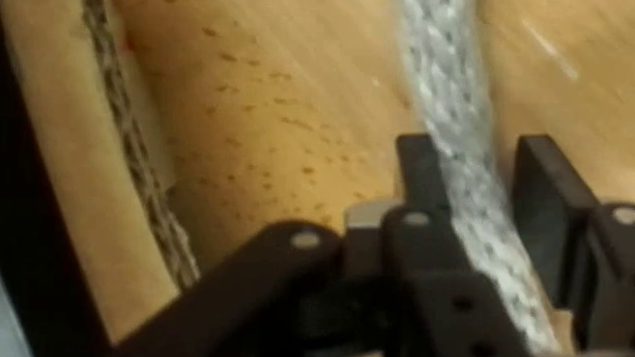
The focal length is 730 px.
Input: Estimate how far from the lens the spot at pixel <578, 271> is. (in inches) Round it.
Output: 5
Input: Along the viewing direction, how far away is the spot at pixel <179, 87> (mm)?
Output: 195
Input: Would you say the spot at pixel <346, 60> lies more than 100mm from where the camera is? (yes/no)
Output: Yes
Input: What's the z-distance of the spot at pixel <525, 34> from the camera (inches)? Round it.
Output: 6
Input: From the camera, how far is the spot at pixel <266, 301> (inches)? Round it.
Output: 4
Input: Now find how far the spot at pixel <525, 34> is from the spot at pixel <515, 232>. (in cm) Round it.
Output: 5
